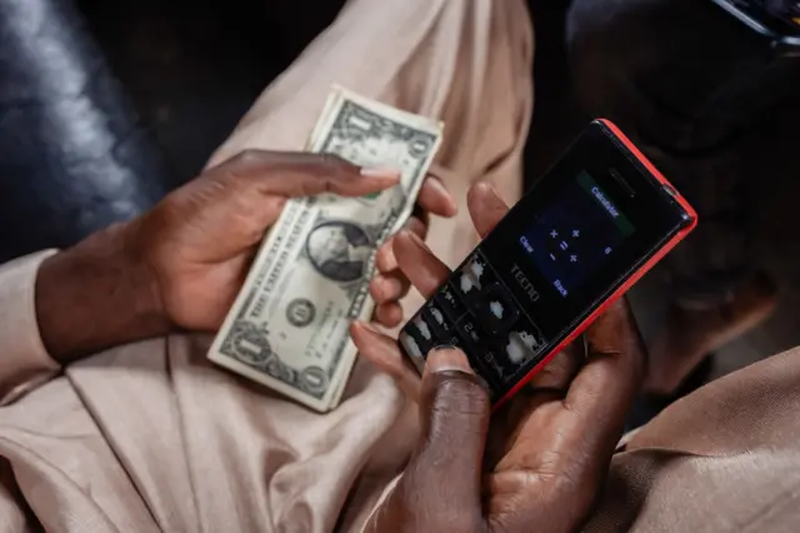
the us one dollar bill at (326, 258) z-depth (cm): 61.7
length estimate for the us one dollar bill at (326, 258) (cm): 14.5
